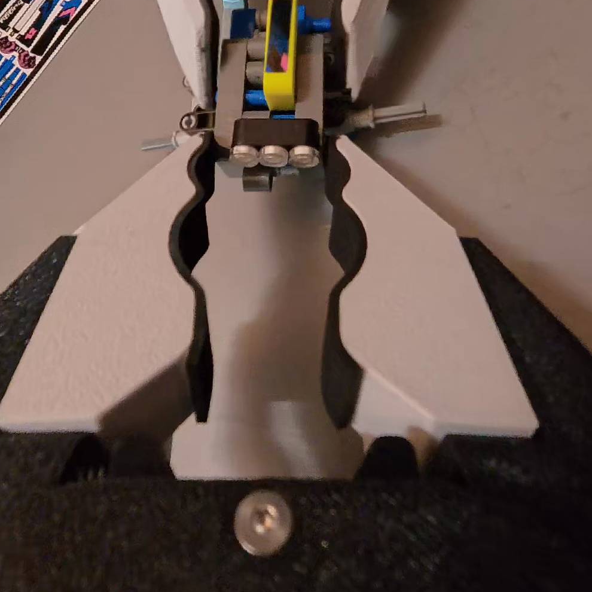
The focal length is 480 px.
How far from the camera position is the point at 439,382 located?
7.4 centimetres

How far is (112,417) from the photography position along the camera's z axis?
0.222 feet

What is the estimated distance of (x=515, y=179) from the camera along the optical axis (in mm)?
143

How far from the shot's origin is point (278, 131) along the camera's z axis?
0.123 meters

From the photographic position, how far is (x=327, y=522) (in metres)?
0.057

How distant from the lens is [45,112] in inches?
8.26

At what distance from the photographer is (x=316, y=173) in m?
0.163

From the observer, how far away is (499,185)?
5.66 inches

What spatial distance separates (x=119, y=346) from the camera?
7.5 centimetres
